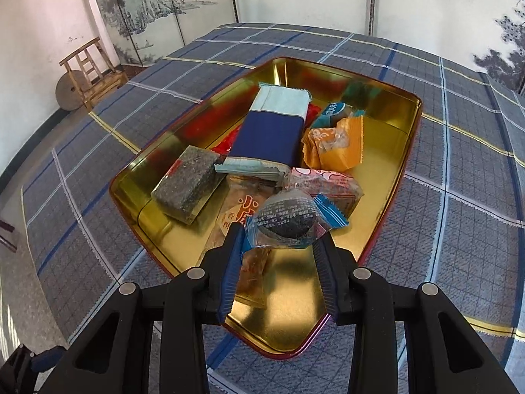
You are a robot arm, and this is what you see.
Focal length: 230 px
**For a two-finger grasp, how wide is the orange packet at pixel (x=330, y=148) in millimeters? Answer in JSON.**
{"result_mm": 48}

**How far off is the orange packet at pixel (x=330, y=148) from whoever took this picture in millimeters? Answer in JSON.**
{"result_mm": 170}

